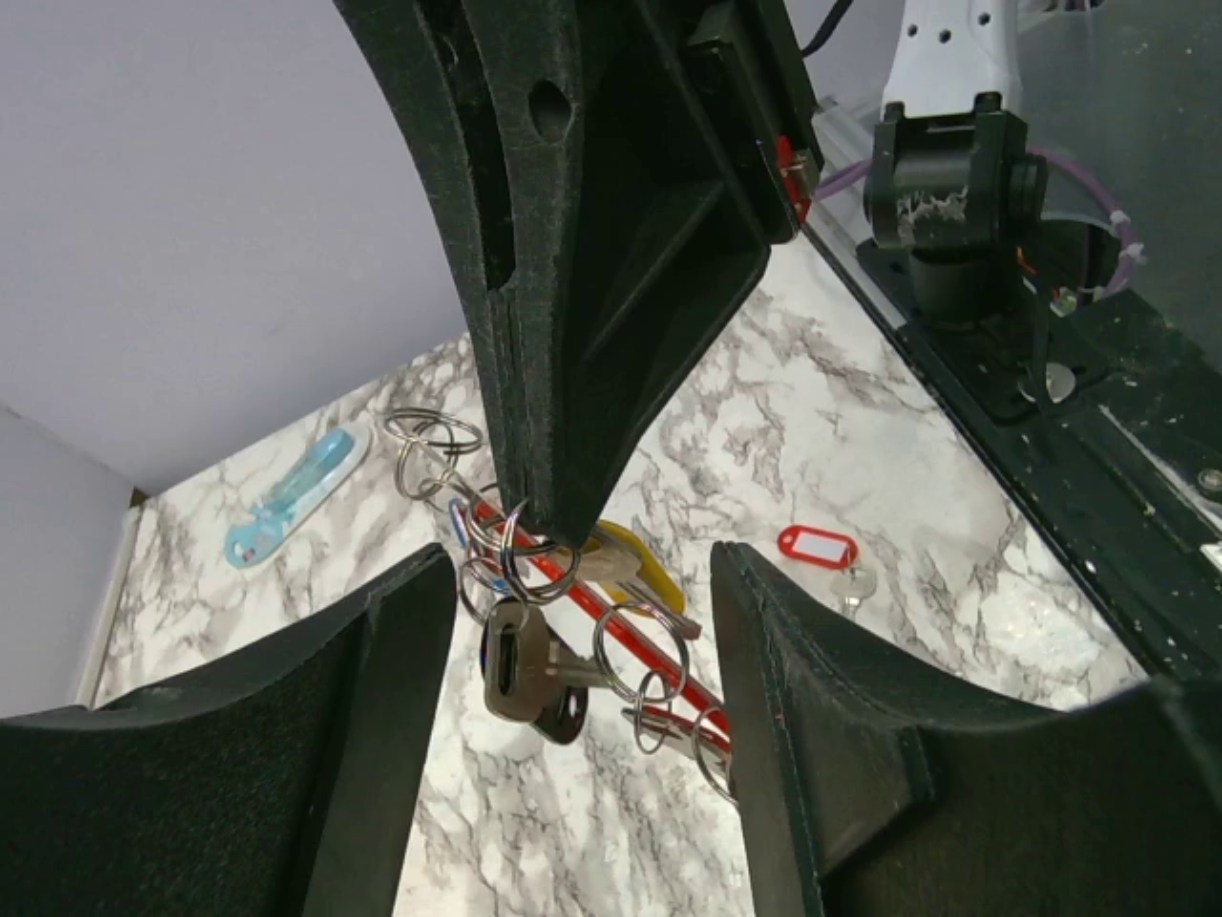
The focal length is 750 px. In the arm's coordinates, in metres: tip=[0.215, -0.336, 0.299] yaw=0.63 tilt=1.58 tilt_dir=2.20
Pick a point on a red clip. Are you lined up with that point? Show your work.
Red clip: at (829, 549)
Where the gripper would land, going straight down: (853, 866)
Gap right in the image: about 0.021 m (as if seen from straight overhead; perspective puts the point's pixel left of the landing spot)
Gap up in the image: about 0.165 m
Image right, in the arm's axes = (cos(yaw), sin(yaw)) = (cos(0.63), sin(0.63)) = (0.808, 0.589)
Image up, in the arm's axes = (-sin(yaw), cos(yaw)) = (-0.589, 0.808)
Move = gap right * image right + gap up * image up = 0.021 * (0.808, 0.589) + 0.165 * (-0.589, 0.808) = (-0.080, 0.146) m
Target = tip + move = (0.215, -0.336) + (-0.080, 0.146) = (0.135, -0.190) m
Length of the move = sqrt((-0.080)^2 + 0.146^2) = 0.166 m
Lined up (within 0.02 m)? 0.166 >= 0.02, so no
